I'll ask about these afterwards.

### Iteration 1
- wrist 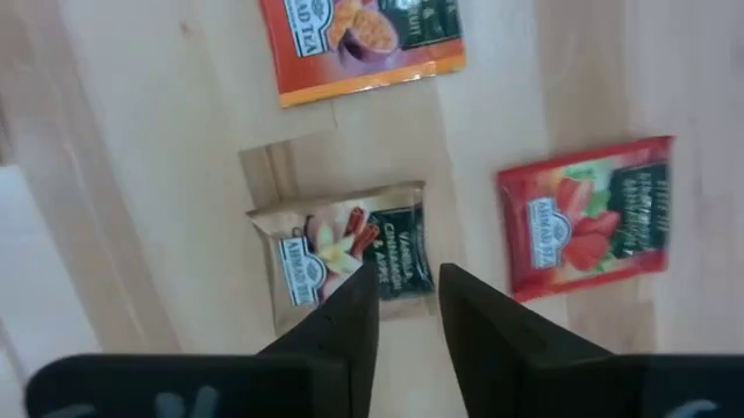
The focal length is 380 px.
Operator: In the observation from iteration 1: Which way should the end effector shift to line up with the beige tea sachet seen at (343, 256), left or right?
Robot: left

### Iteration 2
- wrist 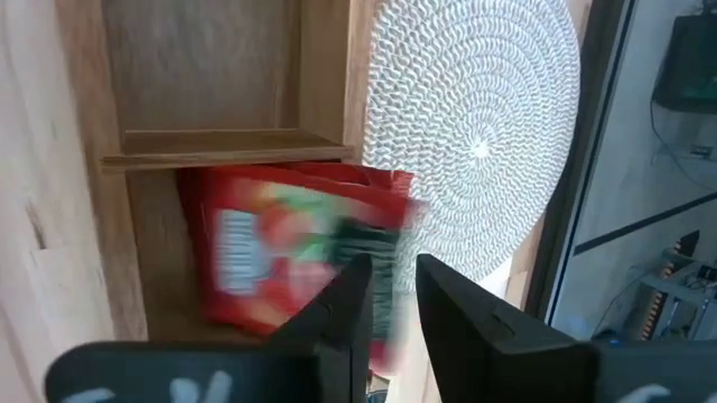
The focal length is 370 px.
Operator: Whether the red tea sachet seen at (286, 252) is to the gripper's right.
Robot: Nope

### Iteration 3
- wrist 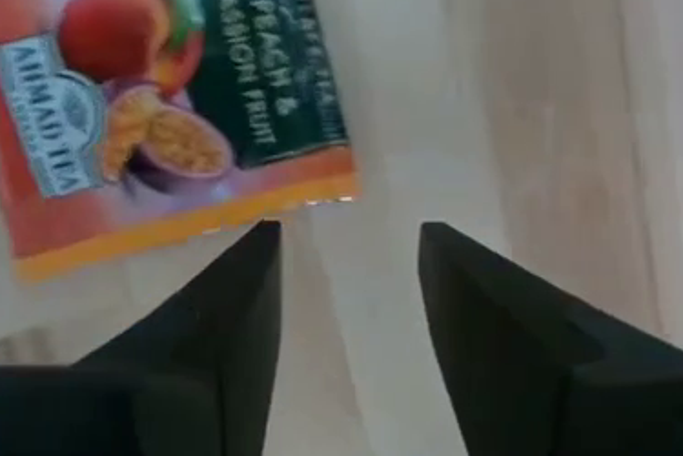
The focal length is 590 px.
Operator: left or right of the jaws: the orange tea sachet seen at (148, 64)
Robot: left
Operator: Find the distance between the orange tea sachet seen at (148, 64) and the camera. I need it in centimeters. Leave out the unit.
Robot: 12.1
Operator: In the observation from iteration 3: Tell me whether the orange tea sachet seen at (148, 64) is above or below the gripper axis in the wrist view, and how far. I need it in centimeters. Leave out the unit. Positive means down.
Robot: -2.8
